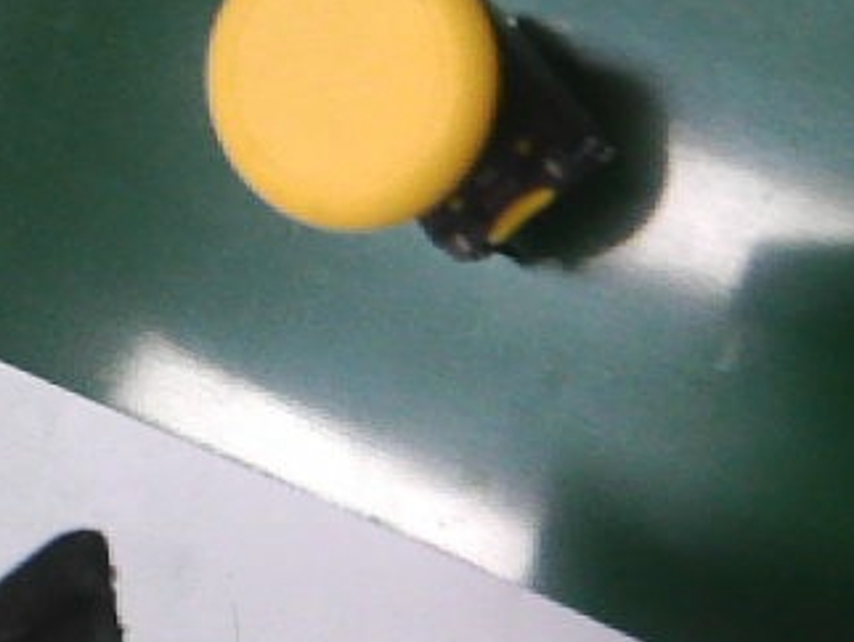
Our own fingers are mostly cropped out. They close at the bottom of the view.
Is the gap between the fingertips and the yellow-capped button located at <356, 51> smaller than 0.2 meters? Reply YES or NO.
YES
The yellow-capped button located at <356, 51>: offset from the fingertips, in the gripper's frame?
0.025 meters left, 0.038 meters up and 0.063 meters forward
